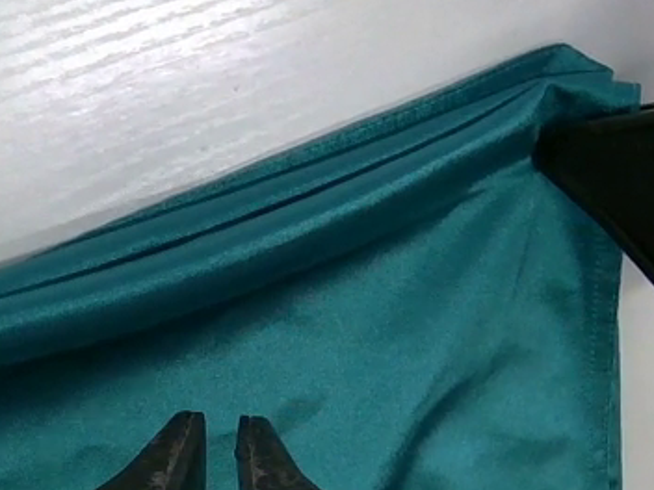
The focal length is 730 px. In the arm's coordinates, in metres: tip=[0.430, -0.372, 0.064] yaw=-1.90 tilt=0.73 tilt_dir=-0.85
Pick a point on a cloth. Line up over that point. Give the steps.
Cloth: pixel (389, 290)
Spot straight below the gripper: (153, 364)
Gap right in the image ≈ 0.072 m
Gap up in the image ≈ 0.015 m
Image right, in the arm's axes = (cos(yaw), sin(yaw)) = (cos(-1.90), sin(-1.90)) = (-0.323, -0.946)
Image up, in the arm's axes = (-sin(yaw), cos(yaw)) = (0.946, -0.323)
Move = gap right × image right + gap up × image up = 0.072 × (-0.323, -0.946) + 0.015 × (0.946, -0.323) = (-0.009, -0.073) m
New position = tip + move = (0.430, -0.372) + (-0.009, -0.073) = (0.421, -0.445) m
Length of the move = √((-0.009)² + (-0.073)²) = 0.074 m
Already lined up (within 0.02 m)? 0.074 ≥ 0.02, so no
